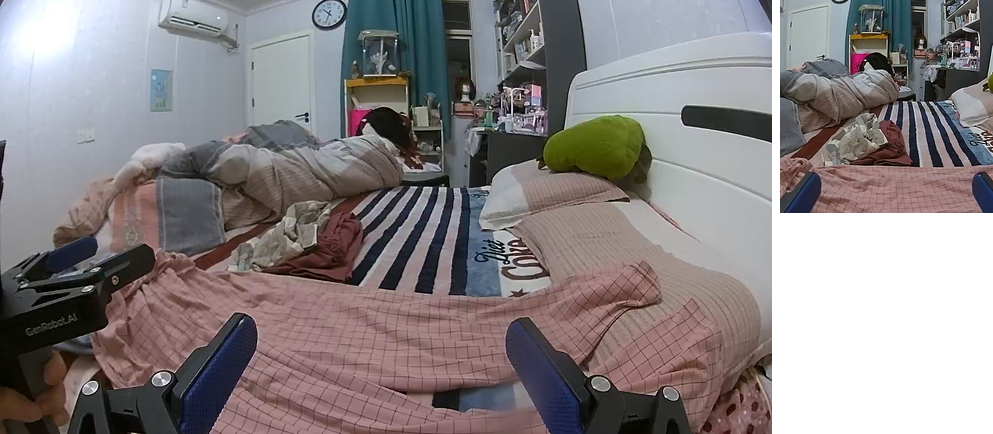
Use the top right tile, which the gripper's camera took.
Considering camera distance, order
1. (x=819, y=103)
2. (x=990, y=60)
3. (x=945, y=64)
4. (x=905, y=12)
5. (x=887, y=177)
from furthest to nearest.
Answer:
(x=905, y=12), (x=945, y=64), (x=990, y=60), (x=819, y=103), (x=887, y=177)

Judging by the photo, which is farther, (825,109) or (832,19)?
(832,19)

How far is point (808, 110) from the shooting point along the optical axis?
76.2cm

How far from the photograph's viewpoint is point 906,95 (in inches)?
80.07

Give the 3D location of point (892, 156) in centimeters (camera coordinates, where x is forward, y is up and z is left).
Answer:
(53.7, -15.2, -1.8)

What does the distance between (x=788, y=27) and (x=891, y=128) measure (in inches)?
135.37

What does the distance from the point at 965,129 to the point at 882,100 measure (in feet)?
1.927

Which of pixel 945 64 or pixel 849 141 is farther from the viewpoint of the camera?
pixel 945 64

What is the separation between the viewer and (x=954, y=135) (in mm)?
734

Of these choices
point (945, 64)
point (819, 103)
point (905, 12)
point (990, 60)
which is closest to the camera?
point (819, 103)

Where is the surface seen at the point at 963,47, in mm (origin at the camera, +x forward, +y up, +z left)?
(2042, 766, -966)

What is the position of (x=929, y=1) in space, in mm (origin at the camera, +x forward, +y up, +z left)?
(2760, 1899, -738)

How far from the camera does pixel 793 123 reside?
629 mm

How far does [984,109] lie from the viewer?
83.1cm

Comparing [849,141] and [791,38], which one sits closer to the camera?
[849,141]

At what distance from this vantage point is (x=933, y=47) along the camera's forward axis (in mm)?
2944

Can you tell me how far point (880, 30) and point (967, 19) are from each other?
1.410 metres

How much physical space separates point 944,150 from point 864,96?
58.7 centimetres

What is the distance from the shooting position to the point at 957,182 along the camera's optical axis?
0.404 metres

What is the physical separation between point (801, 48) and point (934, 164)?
132.73 inches

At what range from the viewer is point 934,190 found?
1.267 feet

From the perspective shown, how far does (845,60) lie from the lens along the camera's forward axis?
2.995 meters

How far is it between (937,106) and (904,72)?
1.733 meters
